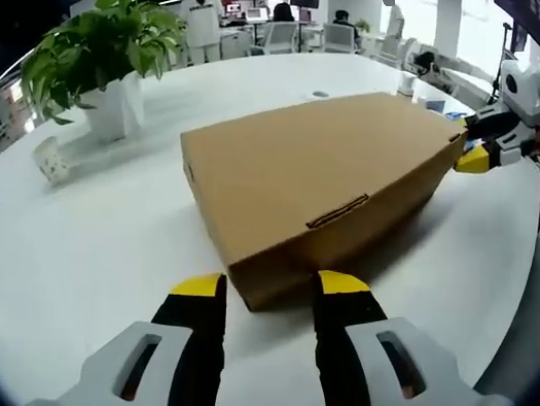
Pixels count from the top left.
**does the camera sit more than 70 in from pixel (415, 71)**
Yes.

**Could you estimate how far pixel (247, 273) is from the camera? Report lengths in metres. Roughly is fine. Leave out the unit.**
0.10

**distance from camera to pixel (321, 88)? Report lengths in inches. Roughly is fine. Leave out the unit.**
21

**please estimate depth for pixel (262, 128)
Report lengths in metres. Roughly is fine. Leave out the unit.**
0.17

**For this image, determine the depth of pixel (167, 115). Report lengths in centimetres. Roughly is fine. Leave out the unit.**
42

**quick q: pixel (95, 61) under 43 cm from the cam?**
Yes.

